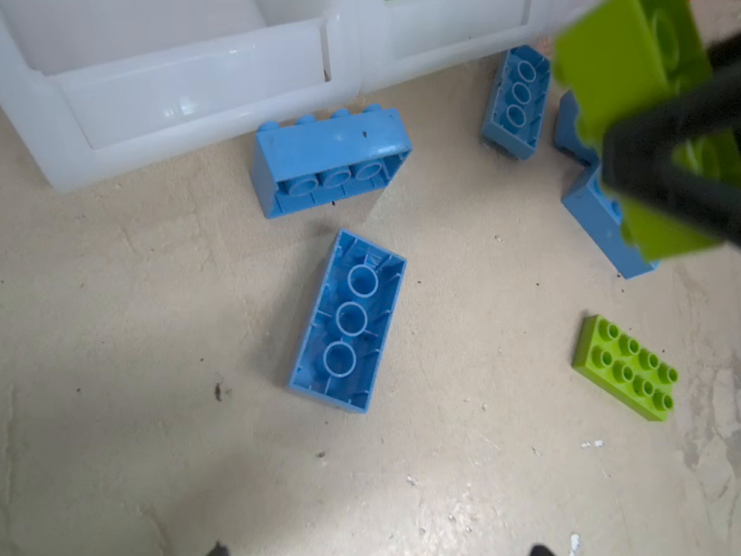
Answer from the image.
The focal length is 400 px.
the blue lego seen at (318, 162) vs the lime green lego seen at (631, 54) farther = the blue lego
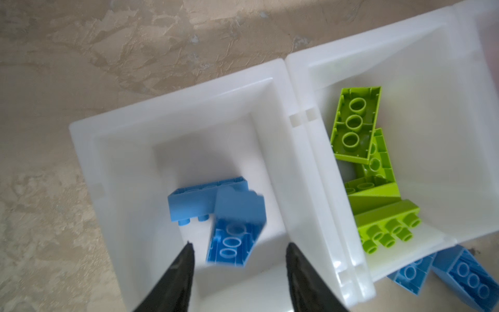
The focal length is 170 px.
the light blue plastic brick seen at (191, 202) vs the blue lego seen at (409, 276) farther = the blue lego
